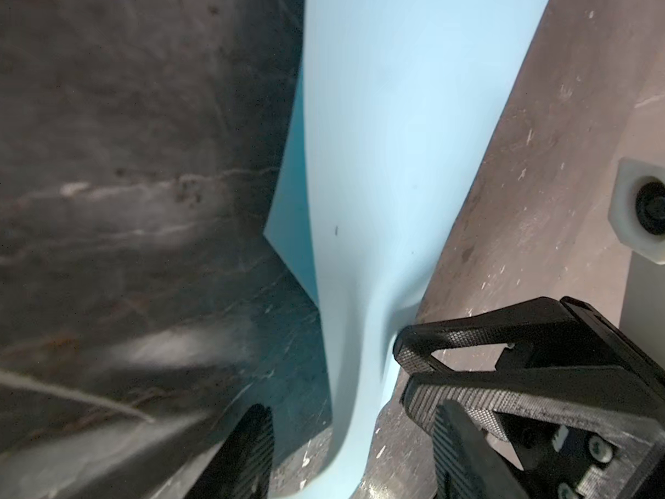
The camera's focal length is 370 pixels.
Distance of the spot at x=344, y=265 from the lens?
Around 10.3 centimeters
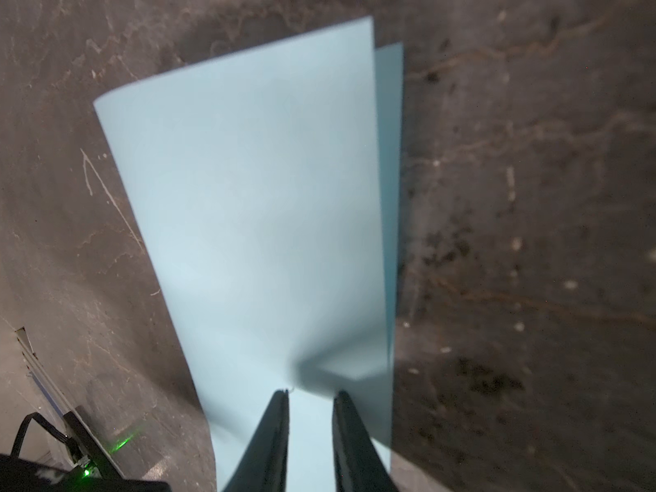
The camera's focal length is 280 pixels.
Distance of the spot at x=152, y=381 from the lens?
Around 17.9 centimeters
